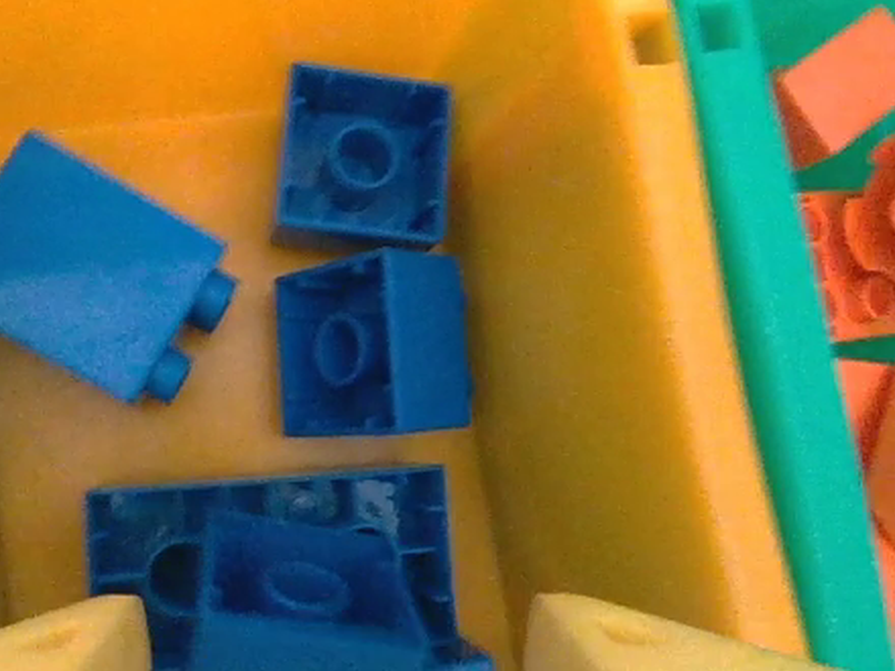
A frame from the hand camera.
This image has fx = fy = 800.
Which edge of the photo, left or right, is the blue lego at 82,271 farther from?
right

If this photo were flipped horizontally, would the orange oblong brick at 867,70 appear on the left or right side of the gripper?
left

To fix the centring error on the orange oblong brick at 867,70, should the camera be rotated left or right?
right

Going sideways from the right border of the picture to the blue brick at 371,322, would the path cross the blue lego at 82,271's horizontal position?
no

